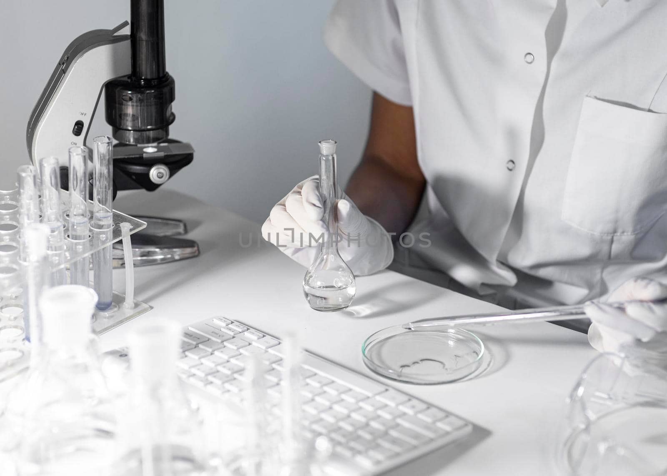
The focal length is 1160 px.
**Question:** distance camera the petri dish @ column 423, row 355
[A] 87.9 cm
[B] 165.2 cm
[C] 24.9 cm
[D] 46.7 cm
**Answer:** [A] 87.9 cm

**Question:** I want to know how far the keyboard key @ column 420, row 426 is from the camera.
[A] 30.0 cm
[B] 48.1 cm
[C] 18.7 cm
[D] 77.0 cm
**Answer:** [D] 77.0 cm

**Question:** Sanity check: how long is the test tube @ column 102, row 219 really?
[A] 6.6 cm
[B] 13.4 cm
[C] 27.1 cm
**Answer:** [B] 13.4 cm

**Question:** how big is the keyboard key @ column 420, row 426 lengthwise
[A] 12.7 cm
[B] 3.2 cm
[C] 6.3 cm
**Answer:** [B] 3.2 cm

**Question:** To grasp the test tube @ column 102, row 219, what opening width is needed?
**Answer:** 1.5 cm

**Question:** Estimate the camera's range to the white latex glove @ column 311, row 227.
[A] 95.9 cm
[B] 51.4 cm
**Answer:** [A] 95.9 cm

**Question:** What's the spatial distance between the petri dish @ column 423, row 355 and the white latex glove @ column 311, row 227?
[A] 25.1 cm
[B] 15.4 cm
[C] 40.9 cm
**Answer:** [B] 15.4 cm

